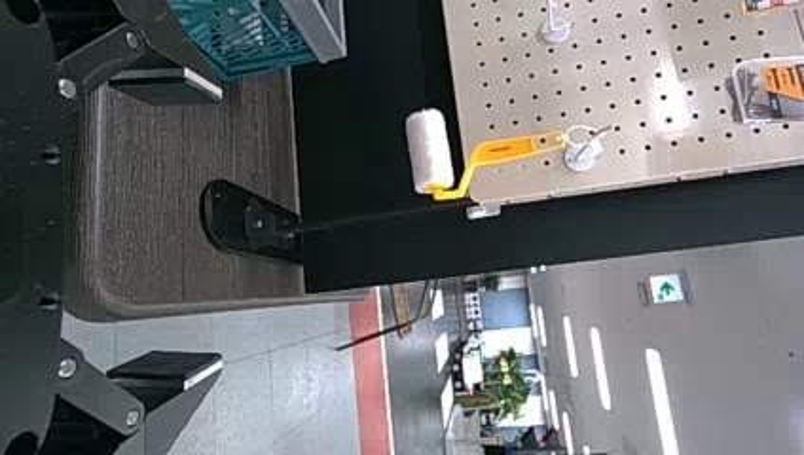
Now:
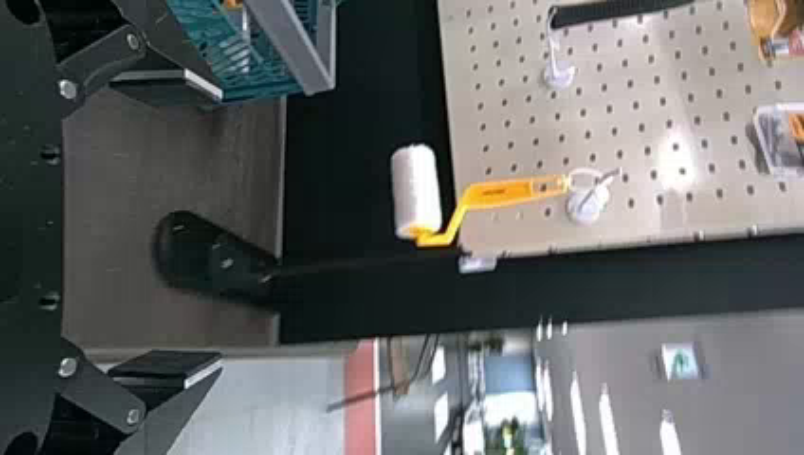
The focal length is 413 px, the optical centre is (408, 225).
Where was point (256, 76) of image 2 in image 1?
[273, 48]
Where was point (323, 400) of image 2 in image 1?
[333, 341]
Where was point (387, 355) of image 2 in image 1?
[390, 296]
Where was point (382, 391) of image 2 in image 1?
[387, 330]
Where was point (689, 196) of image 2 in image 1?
[674, 143]
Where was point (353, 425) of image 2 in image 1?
[362, 363]
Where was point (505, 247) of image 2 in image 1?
[509, 196]
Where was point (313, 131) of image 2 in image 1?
[320, 92]
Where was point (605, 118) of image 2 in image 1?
[600, 71]
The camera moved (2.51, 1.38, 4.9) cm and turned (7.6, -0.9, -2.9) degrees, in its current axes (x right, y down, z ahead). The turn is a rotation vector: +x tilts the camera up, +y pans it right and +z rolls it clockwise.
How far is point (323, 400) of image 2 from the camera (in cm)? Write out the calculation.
Same point in image 1: (333, 341)
Lens distortion: small
Corrected for the turn = (333, 341) rotated by (-7.6, 0.9, 2.9) degrees = (329, 398)
Parallax in x = 329 - 323 = 6 px, too small to triangulate
Depth ≈ 262.0 cm
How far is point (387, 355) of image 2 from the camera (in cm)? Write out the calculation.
Same point in image 1: (390, 296)
Lens distortion: small
Corrected for the turn = (390, 296) rotated by (-7.6, 0.9, 2.9) degrees = (391, 353)
Parallax in x = 391 - 387 = 4 px, too small to triangulate
Depth ≈ 358.6 cm
